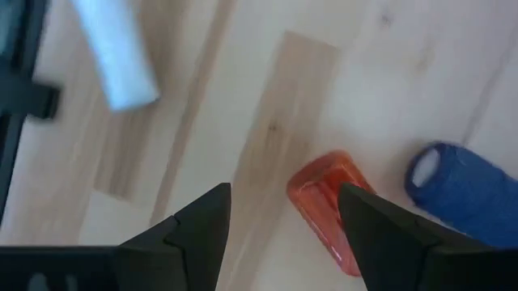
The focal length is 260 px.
Q: Slicing the image top to bottom at a point between the red-capped vial at <328, 205> and the navy roll at <460, 190>, would the navy roll at <460, 190> be in the right or left half?
A: Right.
Q: A person faces the camera. To push the red-capped vial at <328, 205> toward the navy roll at <460, 190>, which way should they slide it, their left or right?
A: Left.
